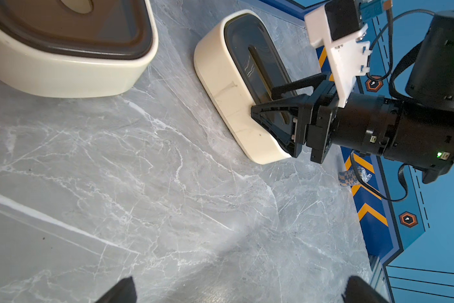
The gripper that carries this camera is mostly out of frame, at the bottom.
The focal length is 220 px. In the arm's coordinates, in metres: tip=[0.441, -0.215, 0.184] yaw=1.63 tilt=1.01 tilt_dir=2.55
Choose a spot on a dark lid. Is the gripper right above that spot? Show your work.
Dark lid: pixel (81, 15)
Where the gripper would land: (120, 257)
Error right in the image ≈ -0.069 m
Error up in the image ≈ 0.166 m
Image right, in the arm's axes = (cos(yaw), sin(yaw)) = (cos(1.63), sin(1.63)) = (-0.059, 0.998)
Image up, in the arm's axes = (-sin(yaw), cos(yaw)) = (-0.998, -0.059)
Move = error right × image right + error up × image up = -0.069 × (-0.059, 0.998) + 0.166 × (-0.998, -0.059) = (-0.162, -0.079) m
New position = tip + move = (0.441, -0.215) + (-0.162, -0.079) = (0.279, -0.294) m
Distance to move = √((-0.162)² + (-0.079)²) = 0.180 m
Lined up (within 0.02 m)? 0.180 ≥ 0.02, so no
